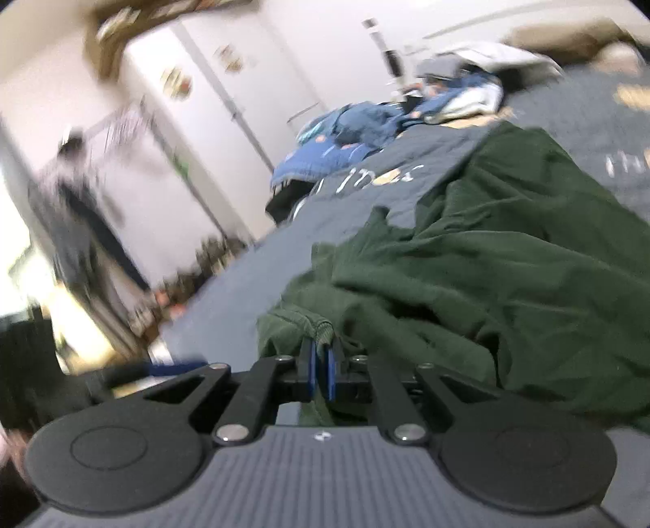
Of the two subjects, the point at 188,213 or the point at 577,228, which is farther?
the point at 188,213

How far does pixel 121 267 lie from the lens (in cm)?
168.1

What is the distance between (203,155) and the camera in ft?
5.83

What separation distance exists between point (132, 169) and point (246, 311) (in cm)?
204.6

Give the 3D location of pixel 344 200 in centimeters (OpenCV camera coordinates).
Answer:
(4.8, -15.5, 64.8)

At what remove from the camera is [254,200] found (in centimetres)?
205.8

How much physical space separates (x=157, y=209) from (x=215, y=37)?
1402mm

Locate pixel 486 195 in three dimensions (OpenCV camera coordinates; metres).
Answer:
(0.166, -0.076, 0.265)

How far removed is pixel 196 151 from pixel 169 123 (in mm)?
298

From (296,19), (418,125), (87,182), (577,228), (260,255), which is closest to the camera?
(577,228)

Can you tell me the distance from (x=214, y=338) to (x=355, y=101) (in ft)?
7.20

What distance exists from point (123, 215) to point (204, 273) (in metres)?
0.79

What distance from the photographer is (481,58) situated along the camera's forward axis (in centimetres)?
68.5

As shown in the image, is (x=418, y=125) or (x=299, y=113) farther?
(x=299, y=113)

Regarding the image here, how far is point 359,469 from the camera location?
4.7 cm

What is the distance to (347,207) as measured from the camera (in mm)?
611

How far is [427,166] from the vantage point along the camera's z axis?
56.8 centimetres

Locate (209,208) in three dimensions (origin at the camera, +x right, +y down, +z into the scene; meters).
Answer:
(-0.886, -0.493, 2.190)

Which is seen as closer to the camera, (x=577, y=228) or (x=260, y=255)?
(x=577, y=228)

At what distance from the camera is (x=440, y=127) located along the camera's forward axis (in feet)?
2.46

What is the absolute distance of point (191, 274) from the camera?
2.03 metres

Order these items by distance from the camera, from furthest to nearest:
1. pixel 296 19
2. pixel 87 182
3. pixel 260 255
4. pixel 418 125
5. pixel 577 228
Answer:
pixel 296 19 > pixel 87 182 > pixel 418 125 > pixel 260 255 > pixel 577 228

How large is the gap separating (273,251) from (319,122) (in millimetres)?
794
